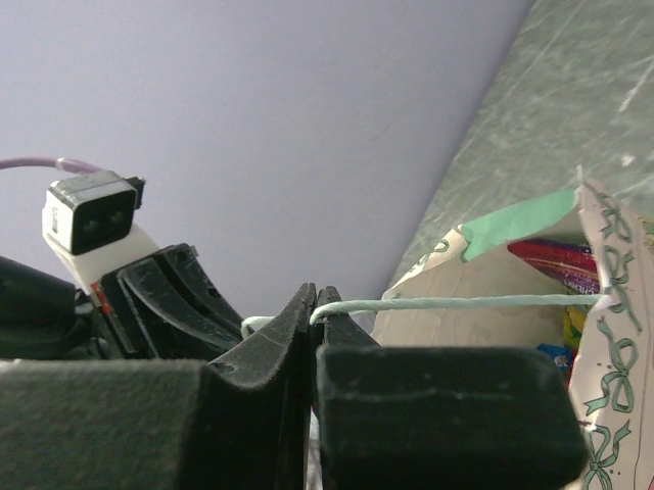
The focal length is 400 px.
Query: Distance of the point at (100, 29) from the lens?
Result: 22.9 inches.
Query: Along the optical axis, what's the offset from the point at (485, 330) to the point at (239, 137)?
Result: 14.4 inches.
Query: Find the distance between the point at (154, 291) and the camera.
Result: 9.5 inches.
